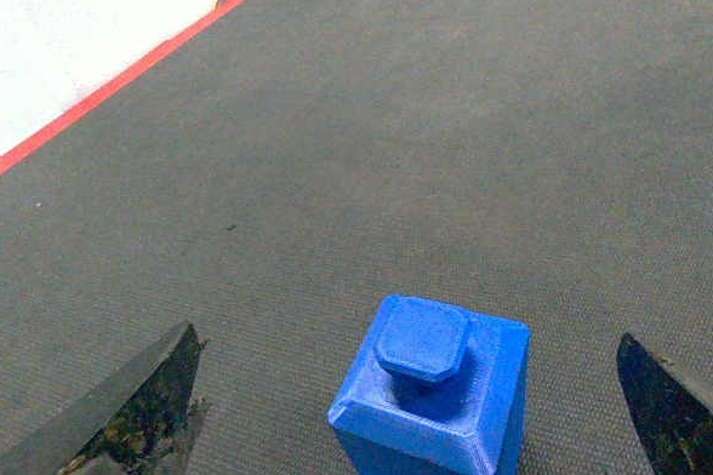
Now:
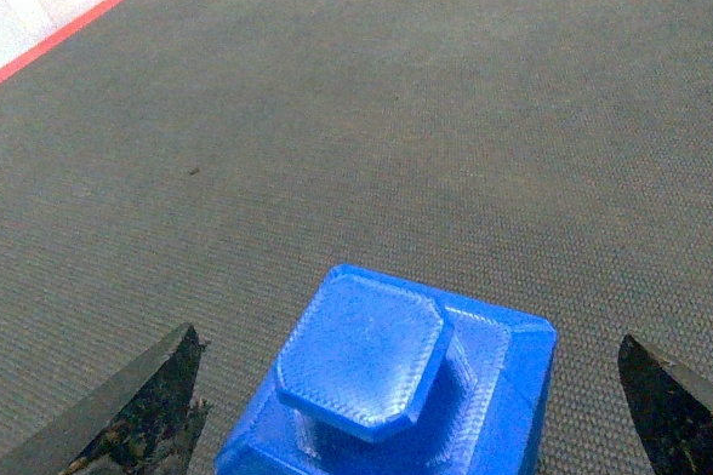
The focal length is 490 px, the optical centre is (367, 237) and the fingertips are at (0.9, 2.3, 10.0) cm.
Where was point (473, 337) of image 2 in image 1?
[480, 333]
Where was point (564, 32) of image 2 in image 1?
[528, 112]
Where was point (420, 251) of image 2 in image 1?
[426, 288]
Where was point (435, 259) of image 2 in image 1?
[438, 295]
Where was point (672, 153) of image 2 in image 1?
[611, 210]
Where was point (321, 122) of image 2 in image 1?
[336, 186]
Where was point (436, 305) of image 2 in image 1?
[462, 313]
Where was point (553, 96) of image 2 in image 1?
[522, 165]
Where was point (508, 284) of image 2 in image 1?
[494, 311]
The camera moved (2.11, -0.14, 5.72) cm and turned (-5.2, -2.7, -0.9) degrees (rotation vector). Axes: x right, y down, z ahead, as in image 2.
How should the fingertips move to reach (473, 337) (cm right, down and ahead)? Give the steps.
Same point in image 1: (480, 333)
Lens distortion: small
Corrected for the turn = (480, 333) rotated by (5.2, 2.7, 0.9) degrees = (502, 290)
Parallax in y = 290 - 337 = -47 px
Pixels from centre = 290 - 237 = 53 px
Depth = (focal length · move down - pixels from centre · move ahead) / parallax = (490 · (-0.14) - 53 · 5.72) / (-47) = (-68.6 - 303.16) / (-47) = -371.76 / (-47) = 7.9 cm
Right of the camera = (x - centre x) · depth / focal length = (473 - 367) · 7.9 / 490 = 1.7 cm
Down from the camera = (y - centre y) · depth / focal length = (337 - 237) · 7.9 / 490 = 1.6 cm
Offset = (right, down, depth) - fingertips = (1.7, 1.6, 7.9) - (0.9, 2.3, 10.0) = (0.8, -0.7, -2.1) cm
Is that point where the fingertips would close? maybe
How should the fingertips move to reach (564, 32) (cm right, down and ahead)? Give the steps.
Same point in image 1: (528, 112)
Lens distortion: small
Corrected for the turn = (528, 112) rotated by (5.2, 2.7, 0.9) degrees = (561, 64)
Parallax in y = 64 - 32 = 32 px
Pixels from centre = 64 - 237 = -173 px
Depth = (focal length · move down - pixels from centre · move ahead) / parallax = (490 · (-0.14) - (-173) · 5.72) / 32 = (-68.6 - (-989.56)) / 32 = 920.96 / 32 = 28.8 cm
Right of the camera ≈ 11.8 cm
Down from the camera ≈ -12.3 cm
Offset = (right, down, depth) - fingertips = (11.8, -12.3, 28.8) - (0.9, 2.3, 10.0) = (10.9, -14.6, 18.8) cm
Is that point where the fingertips would close? no
